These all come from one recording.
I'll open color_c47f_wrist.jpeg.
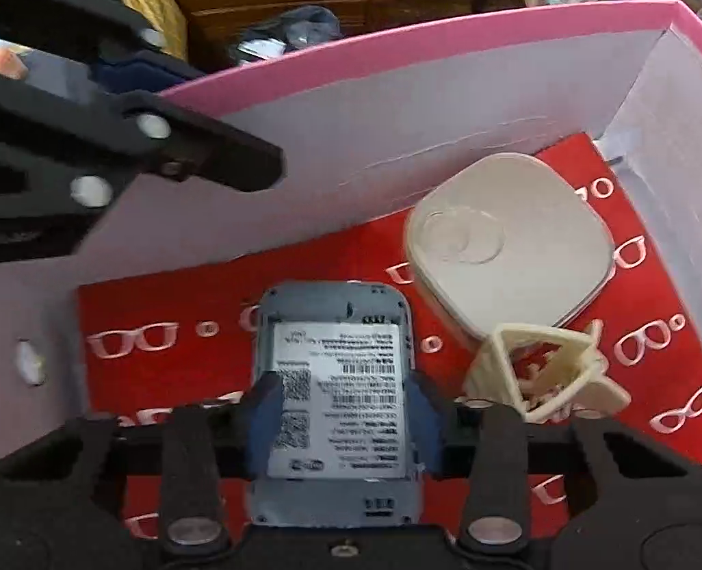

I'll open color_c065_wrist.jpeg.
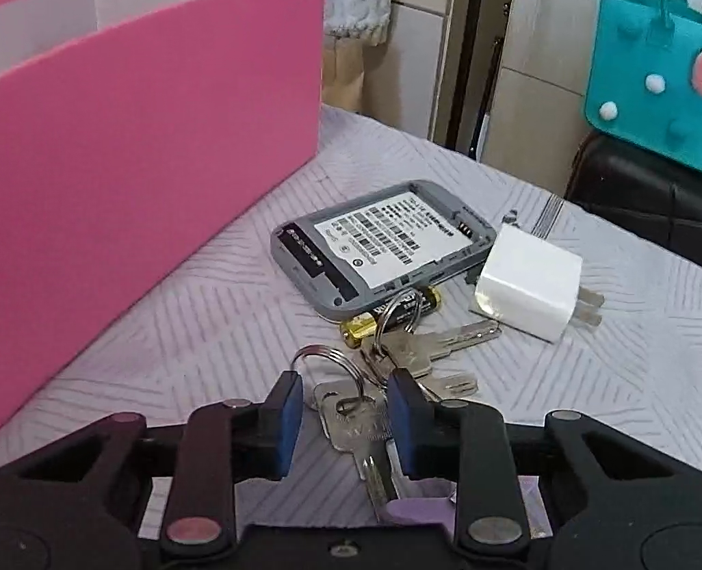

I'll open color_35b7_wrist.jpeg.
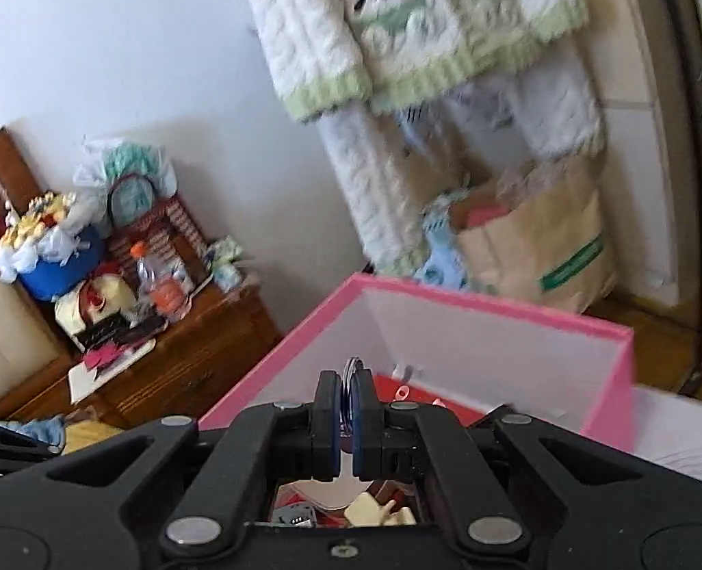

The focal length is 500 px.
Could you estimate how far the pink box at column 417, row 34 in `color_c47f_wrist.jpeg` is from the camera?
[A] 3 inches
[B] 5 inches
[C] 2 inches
B

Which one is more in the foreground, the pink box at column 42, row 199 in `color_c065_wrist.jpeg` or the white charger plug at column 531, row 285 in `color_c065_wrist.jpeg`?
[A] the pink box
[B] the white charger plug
A

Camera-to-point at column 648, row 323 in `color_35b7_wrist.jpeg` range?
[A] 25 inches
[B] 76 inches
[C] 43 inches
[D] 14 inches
C

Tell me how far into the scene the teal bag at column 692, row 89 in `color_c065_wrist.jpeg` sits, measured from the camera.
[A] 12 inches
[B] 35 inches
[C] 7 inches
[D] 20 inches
D

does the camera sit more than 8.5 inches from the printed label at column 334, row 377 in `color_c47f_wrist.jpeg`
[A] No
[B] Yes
A

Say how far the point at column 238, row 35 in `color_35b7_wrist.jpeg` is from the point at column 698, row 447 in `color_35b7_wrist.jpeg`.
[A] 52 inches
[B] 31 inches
A

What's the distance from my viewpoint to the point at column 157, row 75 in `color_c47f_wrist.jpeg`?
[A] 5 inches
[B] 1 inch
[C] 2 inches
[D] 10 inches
A

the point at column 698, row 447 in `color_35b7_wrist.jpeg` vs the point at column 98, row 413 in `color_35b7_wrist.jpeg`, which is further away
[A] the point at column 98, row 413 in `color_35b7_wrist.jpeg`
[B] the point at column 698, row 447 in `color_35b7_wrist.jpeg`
A

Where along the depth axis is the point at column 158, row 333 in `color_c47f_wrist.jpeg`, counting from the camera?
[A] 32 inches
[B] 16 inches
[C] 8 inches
C

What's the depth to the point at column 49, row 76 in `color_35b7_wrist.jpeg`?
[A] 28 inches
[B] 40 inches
B

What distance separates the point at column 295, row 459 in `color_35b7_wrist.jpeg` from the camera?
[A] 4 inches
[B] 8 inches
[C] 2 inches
A

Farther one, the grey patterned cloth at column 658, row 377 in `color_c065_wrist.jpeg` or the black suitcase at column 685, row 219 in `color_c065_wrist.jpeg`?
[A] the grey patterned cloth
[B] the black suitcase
B

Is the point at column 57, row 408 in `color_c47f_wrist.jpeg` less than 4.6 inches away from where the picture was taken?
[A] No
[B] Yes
A

